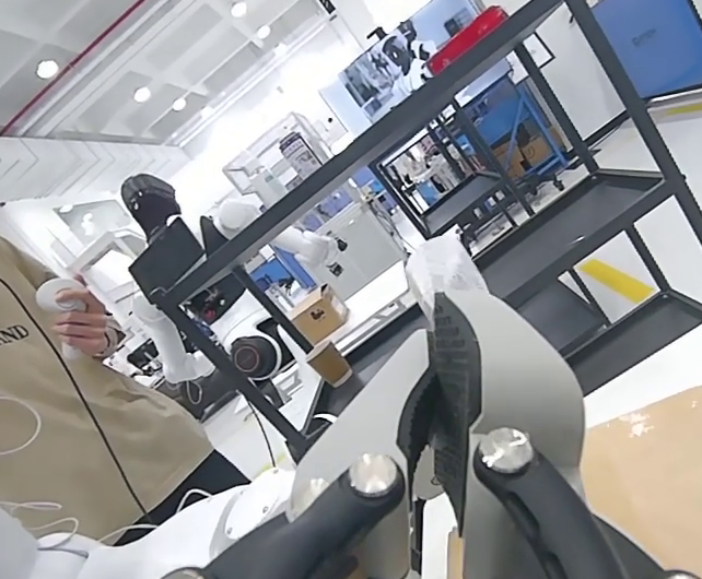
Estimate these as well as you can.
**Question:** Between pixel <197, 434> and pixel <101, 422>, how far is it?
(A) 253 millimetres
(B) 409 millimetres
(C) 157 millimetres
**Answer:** C

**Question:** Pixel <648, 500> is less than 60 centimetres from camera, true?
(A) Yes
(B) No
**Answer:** A

